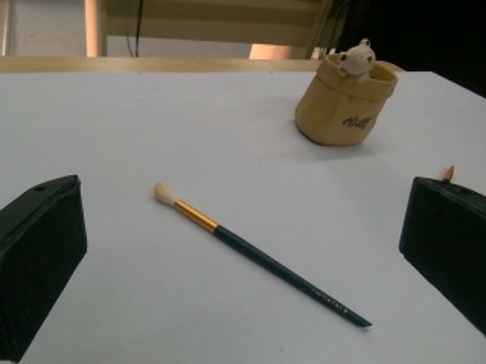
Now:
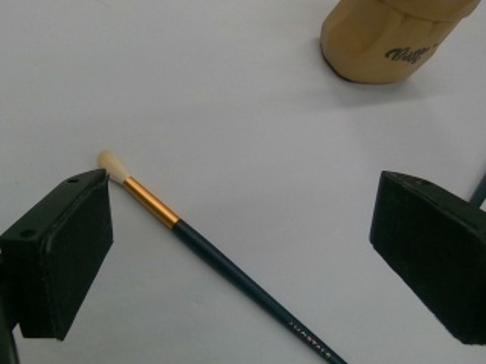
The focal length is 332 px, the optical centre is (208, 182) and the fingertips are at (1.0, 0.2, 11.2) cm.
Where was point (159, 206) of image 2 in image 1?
[202, 217]
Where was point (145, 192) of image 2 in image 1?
[192, 209]
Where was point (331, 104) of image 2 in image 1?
[312, 158]
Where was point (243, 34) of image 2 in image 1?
[239, 117]
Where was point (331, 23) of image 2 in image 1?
[301, 107]
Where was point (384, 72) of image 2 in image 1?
[345, 135]
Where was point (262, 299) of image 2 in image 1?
[289, 275]
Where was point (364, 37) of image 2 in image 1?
[326, 112]
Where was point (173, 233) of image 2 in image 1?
[215, 236]
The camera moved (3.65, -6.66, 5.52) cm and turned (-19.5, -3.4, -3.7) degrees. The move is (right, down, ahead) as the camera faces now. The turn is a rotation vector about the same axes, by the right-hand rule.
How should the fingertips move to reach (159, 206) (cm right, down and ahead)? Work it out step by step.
Match in image 1: (202, 217)
Lens distortion: small
With the camera's turn undone = (202, 217) rotated by (19.5, 3.4, 3.7) degrees = (223, 103)
Disparity in y = 103 - 206 = -103 px
Pixels from centre = 103 - 182 = -79 px
Depth = (focal length · move down - pixels from centre · move ahead) / disparity = (332 · (-6.66) - (-79) · 5.52) / (-103) = (-2211.12 - (-436.08)) / (-103) = -1775.04 / (-103) = 17.2 cm
Right of the camera = (x - centre x) · depth / focal length = (159 - 208) · 17.2 / 332 = -2.5 cm
Down from the camera = (y - centre y) · depth / focal length = (206 - 182) · 17.2 / 332 = 1.2 cm
Offset = (right, down, depth) - fingertips = (-2.5, 1.2, 17.2) - (1.0, 0.2, 11.2) = (-3.5, 1.0, 6.0) cm
Between the fingers? no
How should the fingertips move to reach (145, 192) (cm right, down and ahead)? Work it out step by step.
Match in image 1: (192, 209)
Lens distortion: small
With the camera's turn undone = (192, 209) rotated by (19.5, 3.4, 3.7) degrees = (214, 94)
Disparity in y = 94 - 192 = -98 px
Pixels from centre = 94 - 182 = -88 px
Depth = (focal length · move down - pixels from centre · move ahead) / disparity = (332 · (-6.66) - (-88) · 5.52) / (-98) = (-2211.12 - (-485.76)) / (-98) = -1725.36 / (-98) = 17.6 cm
Right of the camera = (x - centre x) · depth / focal length = (145 - 208) · 17.6 / 332 = -3.3 cm
Down from the camera = (y - centre y) · depth / focal length = (192 - 182) · 17.6 / 332 = 0.5 cm
Offset = (right, down, depth) - fingertips = (-3.3, 0.5, 17.6) - (1.0, 0.2, 11.2) = (-4.3, 0.3, 6.4) cm
Between the fingers? no
